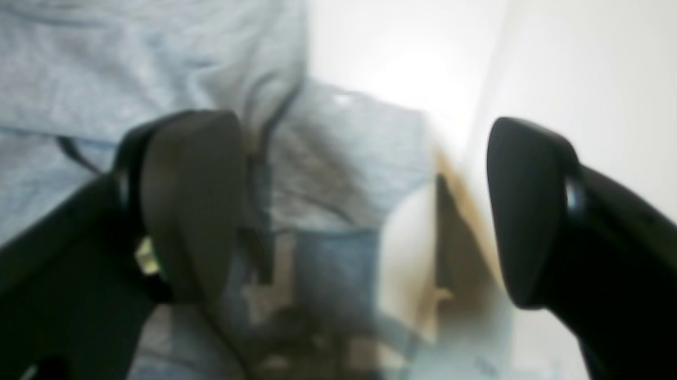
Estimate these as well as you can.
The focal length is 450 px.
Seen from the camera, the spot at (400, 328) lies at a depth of 18.2 centimeters.
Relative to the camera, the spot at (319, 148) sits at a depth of 17.5 centimeters.
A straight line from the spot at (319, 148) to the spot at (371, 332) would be 7.7 centimeters long.
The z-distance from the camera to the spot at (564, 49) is 17.2 centimeters.
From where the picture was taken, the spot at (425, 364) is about 18.3 centimeters away.
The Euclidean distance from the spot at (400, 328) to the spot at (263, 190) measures 7.9 centimeters.
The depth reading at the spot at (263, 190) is 17.6 centimeters.
